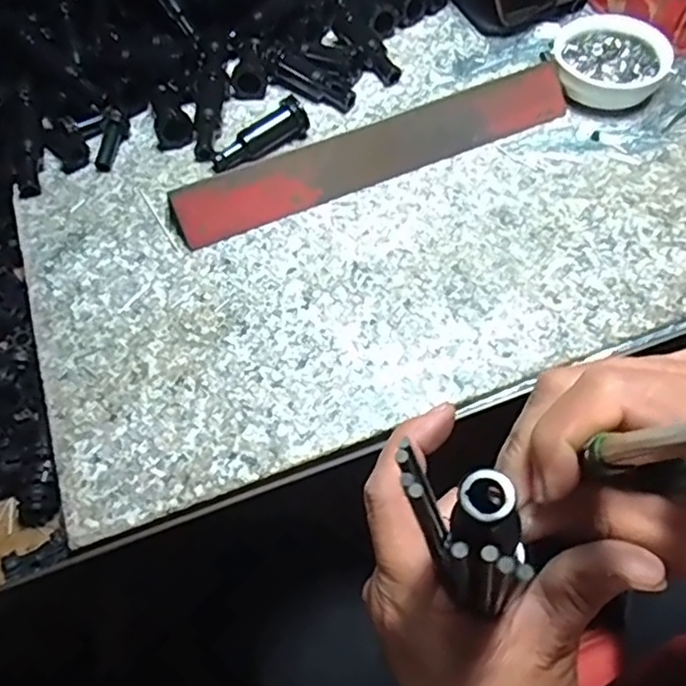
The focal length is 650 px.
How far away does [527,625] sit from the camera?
8.01 inches

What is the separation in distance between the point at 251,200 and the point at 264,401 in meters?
0.13

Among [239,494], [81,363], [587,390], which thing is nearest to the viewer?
[587,390]

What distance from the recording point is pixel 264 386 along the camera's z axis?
1.099ft

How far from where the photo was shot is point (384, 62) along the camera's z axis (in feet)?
1.48

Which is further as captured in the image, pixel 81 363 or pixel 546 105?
pixel 546 105

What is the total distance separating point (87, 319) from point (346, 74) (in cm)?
24.0

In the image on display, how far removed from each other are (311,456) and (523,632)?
0.14 m

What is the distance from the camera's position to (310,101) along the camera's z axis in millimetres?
448

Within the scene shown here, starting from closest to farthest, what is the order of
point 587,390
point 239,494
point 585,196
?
point 587,390 → point 239,494 → point 585,196

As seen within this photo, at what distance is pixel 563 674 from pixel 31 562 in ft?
0.79

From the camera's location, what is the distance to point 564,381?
7.89 inches

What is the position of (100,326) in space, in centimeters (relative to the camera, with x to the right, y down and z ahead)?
(-13.5, -0.9, 35.9)

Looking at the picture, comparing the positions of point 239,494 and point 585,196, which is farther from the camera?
point 585,196

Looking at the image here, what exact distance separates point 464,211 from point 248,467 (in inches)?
7.89

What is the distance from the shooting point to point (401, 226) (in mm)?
386

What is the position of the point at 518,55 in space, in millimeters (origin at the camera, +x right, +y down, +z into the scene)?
(127, -207, 466)

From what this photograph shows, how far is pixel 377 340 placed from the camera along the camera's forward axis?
34.6 cm

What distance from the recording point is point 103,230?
0.40m

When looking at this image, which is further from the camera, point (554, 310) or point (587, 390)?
point (554, 310)

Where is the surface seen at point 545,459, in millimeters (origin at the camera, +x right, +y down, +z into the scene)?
(58, 34, 186)

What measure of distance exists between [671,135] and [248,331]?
0.30 metres

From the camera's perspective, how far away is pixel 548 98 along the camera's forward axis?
1.394 feet
